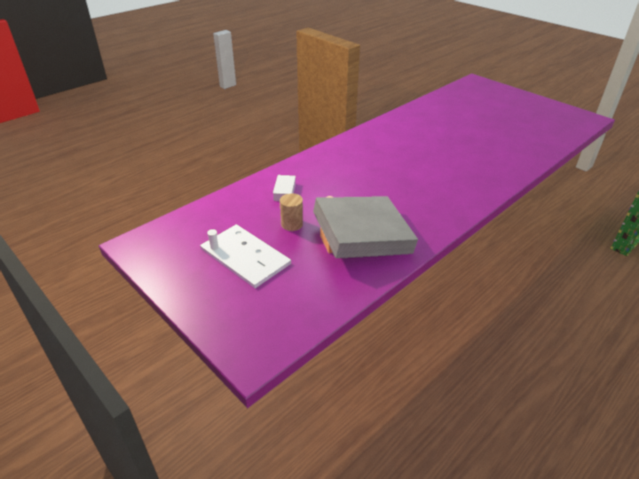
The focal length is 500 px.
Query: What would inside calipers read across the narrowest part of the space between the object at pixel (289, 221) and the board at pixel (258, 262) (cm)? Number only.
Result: 6.9
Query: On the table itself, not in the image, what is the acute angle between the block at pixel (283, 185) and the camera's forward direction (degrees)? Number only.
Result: 5
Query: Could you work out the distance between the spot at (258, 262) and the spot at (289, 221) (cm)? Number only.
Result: 12.6
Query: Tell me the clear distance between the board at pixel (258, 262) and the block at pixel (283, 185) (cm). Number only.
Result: 13.0
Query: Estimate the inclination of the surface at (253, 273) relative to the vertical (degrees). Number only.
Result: 90
